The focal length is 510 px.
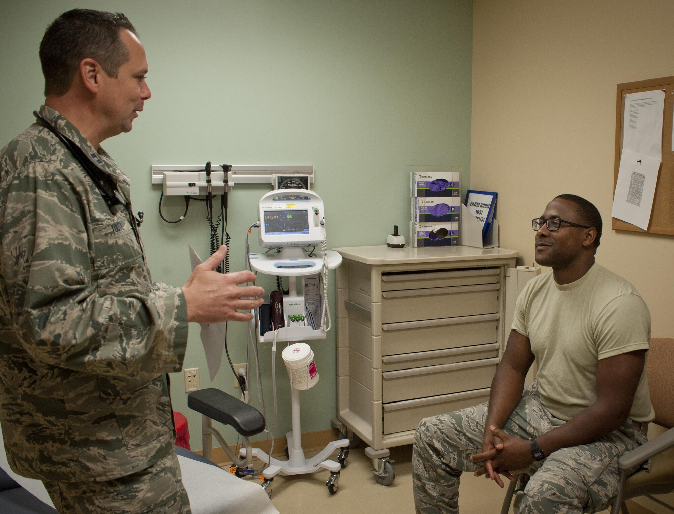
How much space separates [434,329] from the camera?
2.59 metres

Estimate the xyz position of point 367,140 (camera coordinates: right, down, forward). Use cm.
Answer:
(17, -66, 291)

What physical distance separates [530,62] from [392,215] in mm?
1081

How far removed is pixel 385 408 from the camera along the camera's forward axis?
2.52m

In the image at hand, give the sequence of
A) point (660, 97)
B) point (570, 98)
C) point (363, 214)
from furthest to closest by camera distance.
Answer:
point (363, 214), point (570, 98), point (660, 97)

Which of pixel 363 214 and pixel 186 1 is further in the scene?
pixel 363 214

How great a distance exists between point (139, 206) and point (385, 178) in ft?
4.40

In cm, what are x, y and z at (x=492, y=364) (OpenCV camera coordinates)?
(82, 57, 272)

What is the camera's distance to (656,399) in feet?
5.97

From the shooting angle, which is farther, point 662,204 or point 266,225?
point 266,225

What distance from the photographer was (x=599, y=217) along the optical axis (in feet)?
5.73

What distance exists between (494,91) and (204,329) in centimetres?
237

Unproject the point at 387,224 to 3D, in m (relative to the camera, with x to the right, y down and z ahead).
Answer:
(0.29, -0.19, 3.00)

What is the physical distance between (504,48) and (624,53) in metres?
0.80

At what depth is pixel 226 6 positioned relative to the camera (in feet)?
8.38

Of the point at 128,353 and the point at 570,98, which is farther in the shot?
the point at 570,98

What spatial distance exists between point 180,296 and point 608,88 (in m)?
2.12

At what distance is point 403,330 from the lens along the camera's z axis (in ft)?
8.33

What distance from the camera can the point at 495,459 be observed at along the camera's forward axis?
1653 mm

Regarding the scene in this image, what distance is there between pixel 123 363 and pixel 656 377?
178cm

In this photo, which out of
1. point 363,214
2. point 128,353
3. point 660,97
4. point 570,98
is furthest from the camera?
point 363,214

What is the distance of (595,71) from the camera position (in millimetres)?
2314

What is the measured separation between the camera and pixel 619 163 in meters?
2.19
